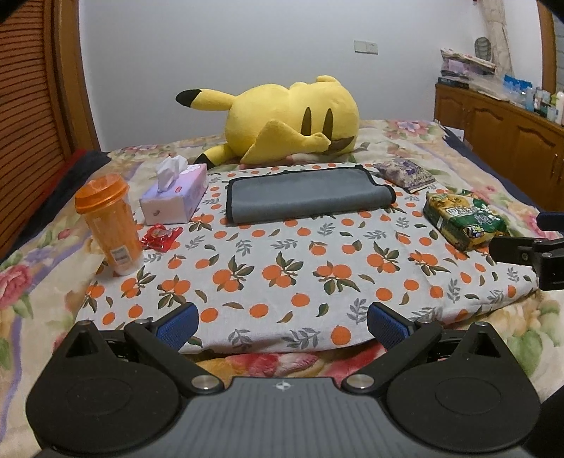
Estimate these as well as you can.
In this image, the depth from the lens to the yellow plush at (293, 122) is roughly 63.8 centimetres.
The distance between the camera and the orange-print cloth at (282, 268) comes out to 33.5 centimetres.
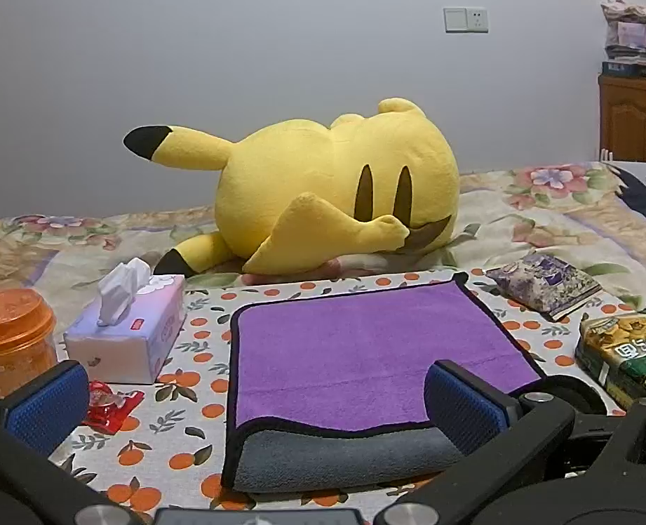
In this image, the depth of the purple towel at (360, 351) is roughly 52.1 centimetres.
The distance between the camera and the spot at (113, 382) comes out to 47.5 centimetres.
